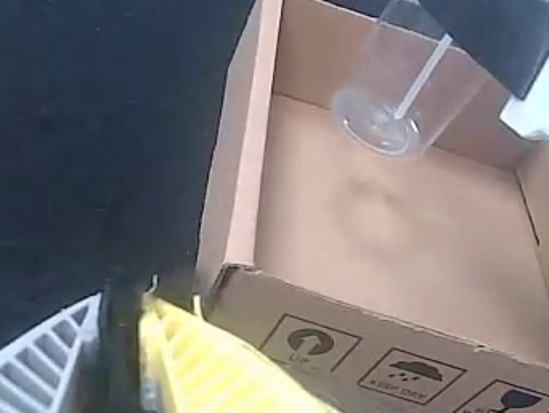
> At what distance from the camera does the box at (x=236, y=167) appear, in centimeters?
22.4
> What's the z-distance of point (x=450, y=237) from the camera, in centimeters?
31.5
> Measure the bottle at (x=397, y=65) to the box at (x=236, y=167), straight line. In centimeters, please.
6.6
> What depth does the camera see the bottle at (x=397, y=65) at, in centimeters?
24.6
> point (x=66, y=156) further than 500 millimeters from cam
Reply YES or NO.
NO.
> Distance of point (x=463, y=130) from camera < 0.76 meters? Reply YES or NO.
YES.
